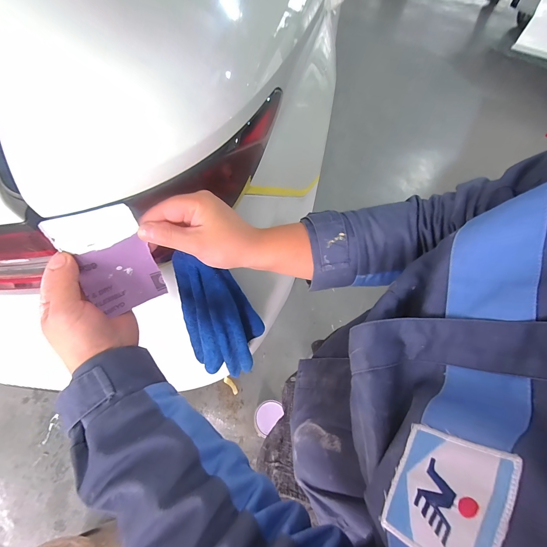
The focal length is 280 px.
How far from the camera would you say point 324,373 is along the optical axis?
0.341m

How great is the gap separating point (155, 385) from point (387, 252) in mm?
275

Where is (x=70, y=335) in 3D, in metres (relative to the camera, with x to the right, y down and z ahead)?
(-0.176, 0.054, 0.239)

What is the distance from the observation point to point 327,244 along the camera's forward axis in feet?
0.973

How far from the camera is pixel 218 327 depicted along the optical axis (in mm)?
421

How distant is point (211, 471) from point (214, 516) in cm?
2.7

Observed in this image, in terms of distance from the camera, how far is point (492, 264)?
0.647ft

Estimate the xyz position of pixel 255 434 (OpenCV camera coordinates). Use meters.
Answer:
(-0.071, 0.638, 1.095)

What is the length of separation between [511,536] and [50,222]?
351mm

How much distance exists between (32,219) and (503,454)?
0.358m

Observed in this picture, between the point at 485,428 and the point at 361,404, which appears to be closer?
the point at 485,428

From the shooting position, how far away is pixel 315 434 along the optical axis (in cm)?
32.2

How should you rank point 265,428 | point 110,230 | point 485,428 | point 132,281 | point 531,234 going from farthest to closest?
point 265,428 > point 132,281 > point 110,230 > point 531,234 > point 485,428

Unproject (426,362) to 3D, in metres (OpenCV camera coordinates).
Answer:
(0.121, 0.071, 0.218)

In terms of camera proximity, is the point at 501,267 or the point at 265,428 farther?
the point at 265,428

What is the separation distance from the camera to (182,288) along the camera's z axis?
1.163 ft

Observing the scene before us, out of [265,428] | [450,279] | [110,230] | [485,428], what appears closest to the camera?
[485,428]

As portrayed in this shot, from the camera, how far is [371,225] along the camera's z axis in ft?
1.003

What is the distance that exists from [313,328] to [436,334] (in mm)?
1113

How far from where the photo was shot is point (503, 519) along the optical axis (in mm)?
125

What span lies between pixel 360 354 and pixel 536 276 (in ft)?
0.418

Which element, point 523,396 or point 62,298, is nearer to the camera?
point 523,396

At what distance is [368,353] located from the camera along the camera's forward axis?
8.67 inches
